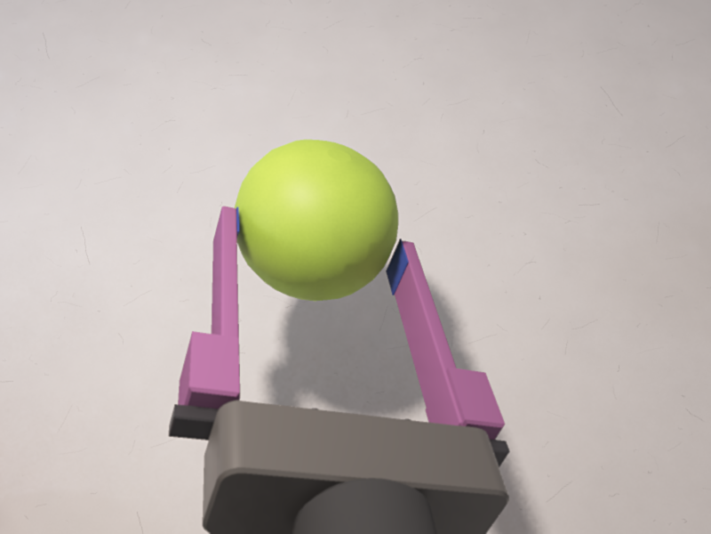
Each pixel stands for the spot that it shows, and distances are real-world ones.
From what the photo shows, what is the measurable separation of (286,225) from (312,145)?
45 mm

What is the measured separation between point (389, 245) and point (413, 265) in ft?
0.049

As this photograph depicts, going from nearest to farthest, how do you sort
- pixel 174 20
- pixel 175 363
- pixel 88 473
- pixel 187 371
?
pixel 187 371 → pixel 88 473 → pixel 175 363 → pixel 174 20

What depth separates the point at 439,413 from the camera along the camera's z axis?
293 mm

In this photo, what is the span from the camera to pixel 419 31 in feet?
1.977

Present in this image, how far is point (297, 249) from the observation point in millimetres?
329

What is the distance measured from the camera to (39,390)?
44.3 cm

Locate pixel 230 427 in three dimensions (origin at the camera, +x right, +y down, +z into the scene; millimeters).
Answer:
(-39, 50, 231)

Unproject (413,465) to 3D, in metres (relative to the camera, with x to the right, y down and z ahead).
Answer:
(0.019, 0.064, 0.241)

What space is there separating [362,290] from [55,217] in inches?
8.52

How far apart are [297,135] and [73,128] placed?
0.165 meters

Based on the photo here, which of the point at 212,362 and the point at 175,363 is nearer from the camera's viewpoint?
the point at 212,362

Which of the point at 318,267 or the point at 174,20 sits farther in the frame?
the point at 174,20

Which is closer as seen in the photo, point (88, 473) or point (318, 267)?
point (318, 267)

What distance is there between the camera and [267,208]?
331 mm

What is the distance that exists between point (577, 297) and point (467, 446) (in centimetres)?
24.9

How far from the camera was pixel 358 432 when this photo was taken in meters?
0.245

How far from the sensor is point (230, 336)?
269mm

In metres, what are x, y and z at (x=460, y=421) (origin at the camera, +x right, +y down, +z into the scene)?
(0.039, 0.057, 0.276)

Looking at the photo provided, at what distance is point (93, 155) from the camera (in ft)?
1.753

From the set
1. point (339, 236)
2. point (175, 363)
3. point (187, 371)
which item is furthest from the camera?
point (175, 363)

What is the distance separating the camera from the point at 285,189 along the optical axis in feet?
1.080

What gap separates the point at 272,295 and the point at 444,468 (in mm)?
252
